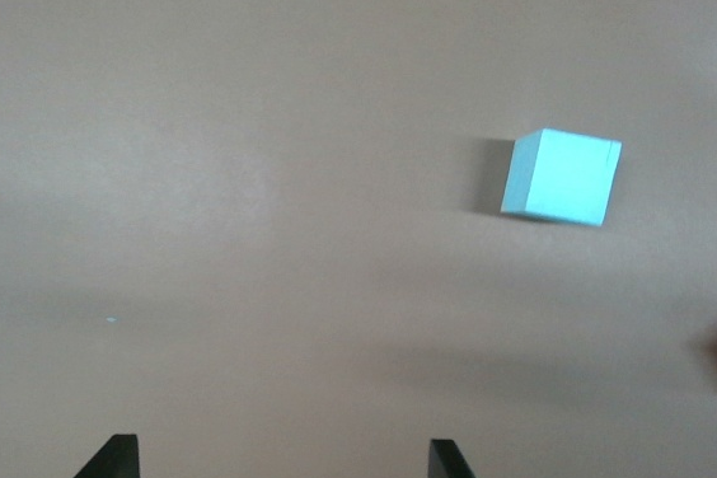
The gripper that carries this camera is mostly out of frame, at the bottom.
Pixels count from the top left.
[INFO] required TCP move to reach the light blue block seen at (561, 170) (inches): 8 to the right / 5 up / 8 forward
